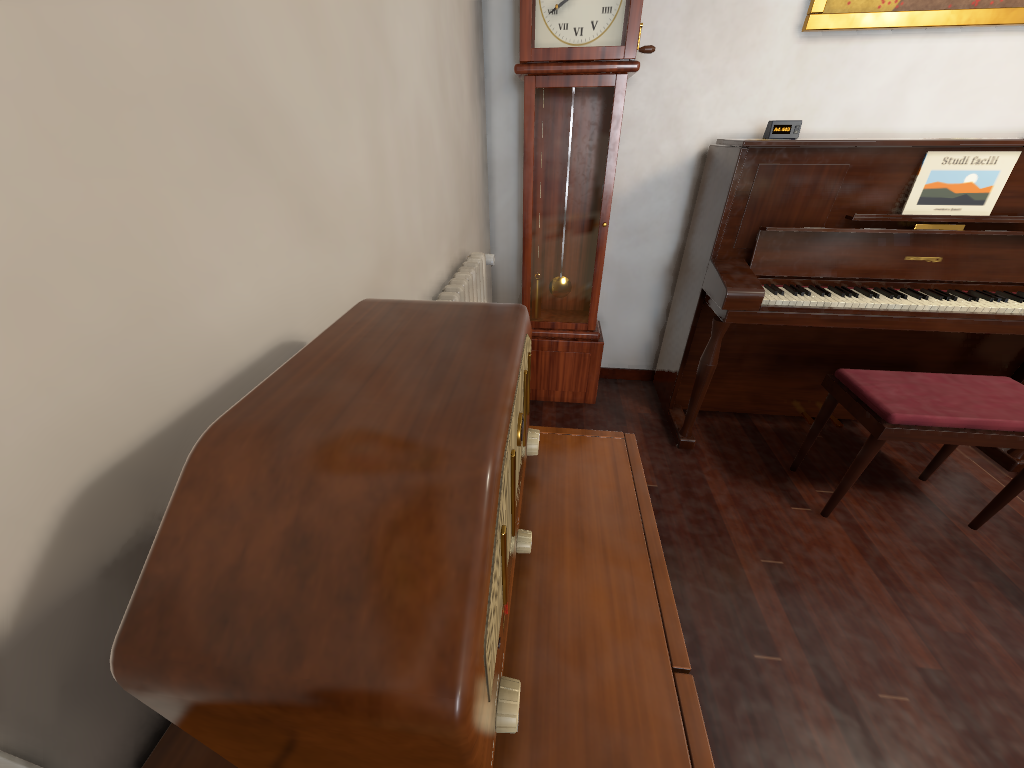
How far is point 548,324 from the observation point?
1.895 m

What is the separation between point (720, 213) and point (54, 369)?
69.05 inches

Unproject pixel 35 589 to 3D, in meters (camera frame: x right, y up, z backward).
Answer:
(-0.320, -0.138, -0.254)

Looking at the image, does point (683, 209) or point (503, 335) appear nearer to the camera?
point (503, 335)

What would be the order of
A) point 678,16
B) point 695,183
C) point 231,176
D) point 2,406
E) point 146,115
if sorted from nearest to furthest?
1. point 2,406
2. point 146,115
3. point 231,176
4. point 678,16
5. point 695,183

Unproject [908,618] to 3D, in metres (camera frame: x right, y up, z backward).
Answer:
(1.212, -0.717, -1.159)

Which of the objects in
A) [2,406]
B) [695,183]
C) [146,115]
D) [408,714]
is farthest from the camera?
[695,183]

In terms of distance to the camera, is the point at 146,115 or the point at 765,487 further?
the point at 765,487

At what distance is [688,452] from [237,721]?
184.1 centimetres

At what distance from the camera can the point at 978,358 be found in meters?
1.673

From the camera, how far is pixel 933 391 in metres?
1.278

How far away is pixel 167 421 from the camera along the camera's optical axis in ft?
1.104

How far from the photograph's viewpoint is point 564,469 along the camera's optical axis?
0.598 meters

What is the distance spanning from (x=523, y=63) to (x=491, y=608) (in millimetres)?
1694

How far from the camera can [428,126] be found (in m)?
0.950

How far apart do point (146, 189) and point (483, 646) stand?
0.425m

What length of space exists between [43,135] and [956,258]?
227.0 centimetres

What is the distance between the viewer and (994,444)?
117.4 cm

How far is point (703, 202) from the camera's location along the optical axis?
5.344 ft

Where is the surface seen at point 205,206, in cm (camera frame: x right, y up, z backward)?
(-29.2, 16.9, -36.1)

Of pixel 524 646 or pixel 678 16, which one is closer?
pixel 524 646

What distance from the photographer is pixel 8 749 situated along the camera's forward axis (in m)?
0.245

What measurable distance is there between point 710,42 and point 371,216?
1611 millimetres
